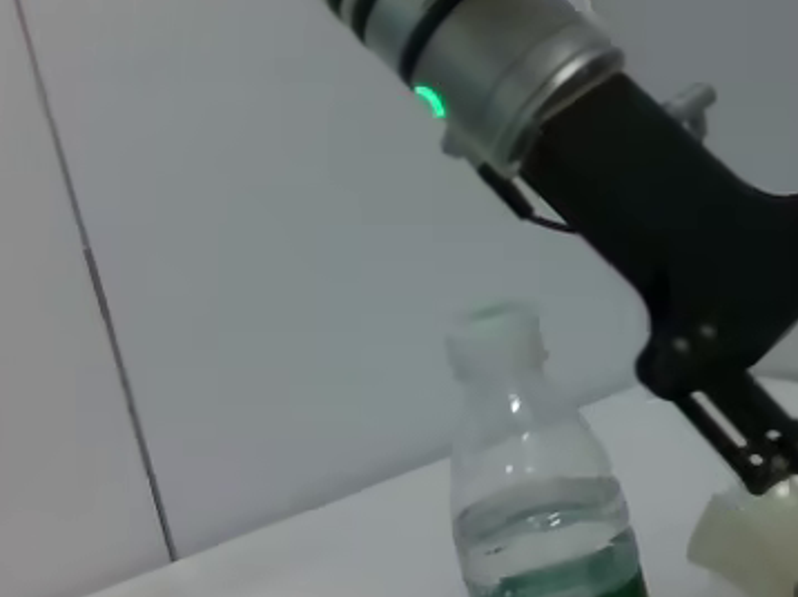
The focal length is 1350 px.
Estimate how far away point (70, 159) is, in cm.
84.2
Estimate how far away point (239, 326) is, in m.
0.892
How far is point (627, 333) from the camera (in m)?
1.033
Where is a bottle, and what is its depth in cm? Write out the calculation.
Location: (545, 544)
Edges: (458, 545), (624, 504)
Size in pixels = sqrt((624 - 458)**2 + (545 - 504)**2) = 171 px
Real size ~ 5.7 cm
Distance = focal length * real size / size in pixels = 1350 * 5.7 / 171 = 45.0 cm
